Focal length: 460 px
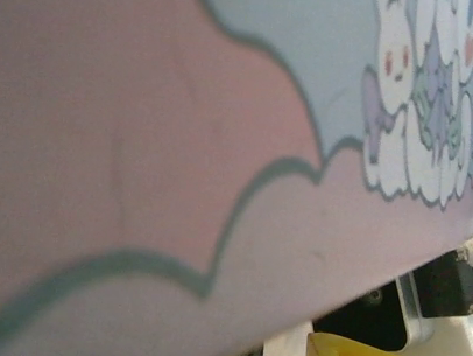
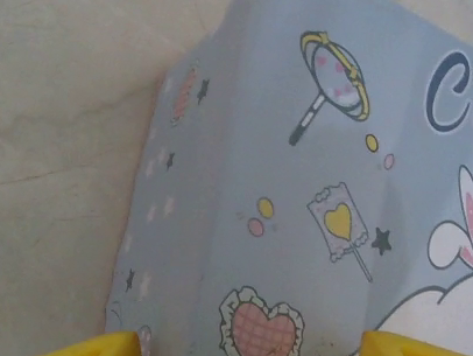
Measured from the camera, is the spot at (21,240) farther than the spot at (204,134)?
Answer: Yes
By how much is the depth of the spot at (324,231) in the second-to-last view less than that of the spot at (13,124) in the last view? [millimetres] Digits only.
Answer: 64
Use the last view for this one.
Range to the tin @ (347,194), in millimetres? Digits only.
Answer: 92
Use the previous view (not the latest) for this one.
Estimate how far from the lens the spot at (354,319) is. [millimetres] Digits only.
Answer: 174
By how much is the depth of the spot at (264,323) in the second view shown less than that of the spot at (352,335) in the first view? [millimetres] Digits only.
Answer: 94
